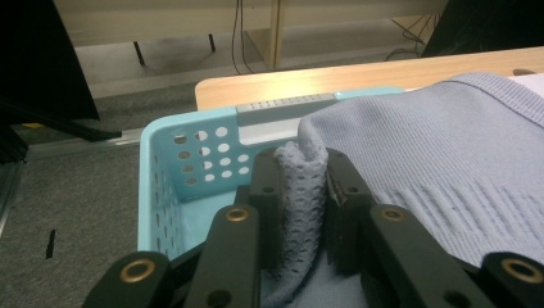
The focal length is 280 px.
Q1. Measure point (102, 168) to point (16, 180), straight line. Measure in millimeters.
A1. approx 299 millimeters

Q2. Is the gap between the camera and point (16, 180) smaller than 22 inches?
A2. no

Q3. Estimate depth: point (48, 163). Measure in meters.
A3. That's 1.095 meters.

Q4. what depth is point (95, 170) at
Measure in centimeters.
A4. It's about 109.1 centimeters away.

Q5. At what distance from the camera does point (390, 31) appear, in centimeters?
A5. Approximately 198.7 centimeters.

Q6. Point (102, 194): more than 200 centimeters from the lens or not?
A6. no

